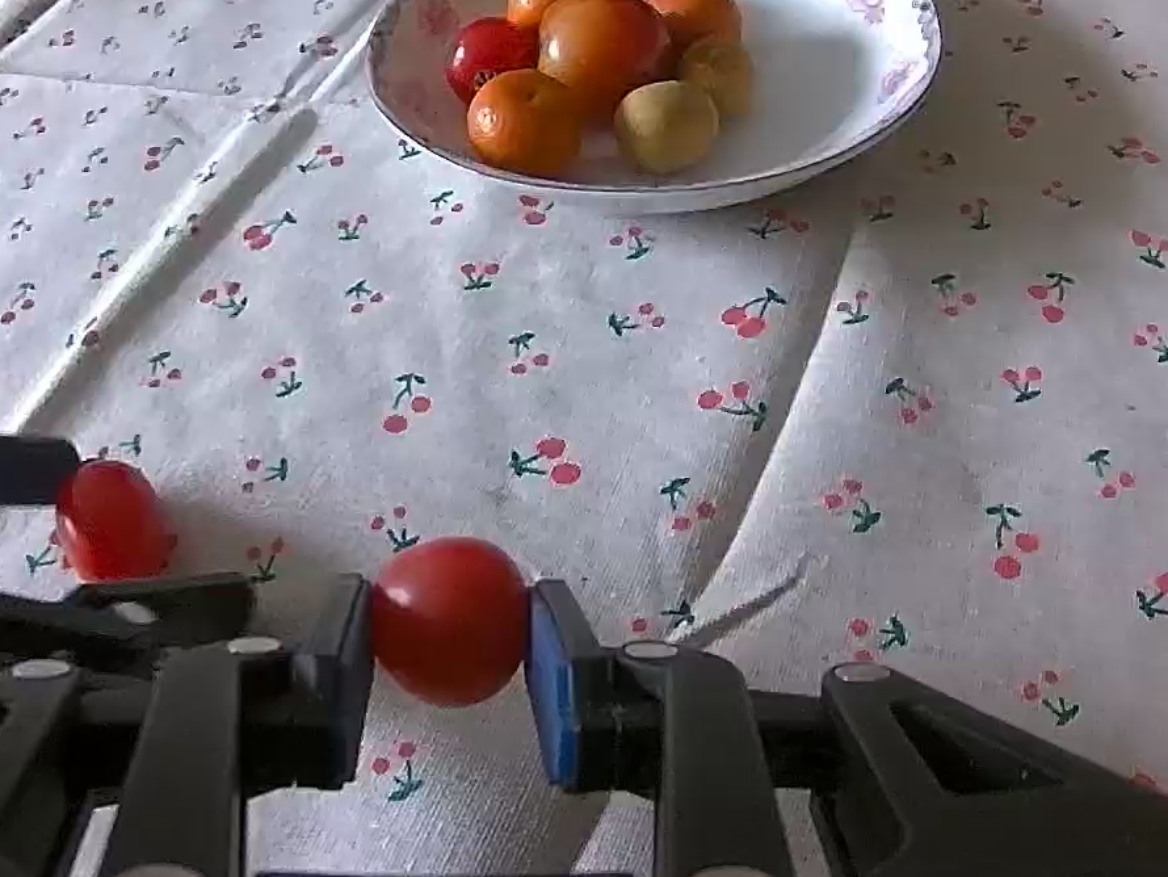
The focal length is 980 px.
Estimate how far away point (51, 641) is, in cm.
14.2
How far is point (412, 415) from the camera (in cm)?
24.7
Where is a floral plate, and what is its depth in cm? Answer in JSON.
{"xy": [855, 82], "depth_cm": 27.7}
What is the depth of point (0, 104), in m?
0.403
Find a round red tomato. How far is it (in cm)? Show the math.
Position in the image: (450, 622)
Edges: (448, 537), (448, 706)
Span in the image = 706 - 537 = 169 px
True span ≈ 2.5 cm
Depth = focal length · true span / span in the image = 980 · 2.5 / 169 = 14.5 cm
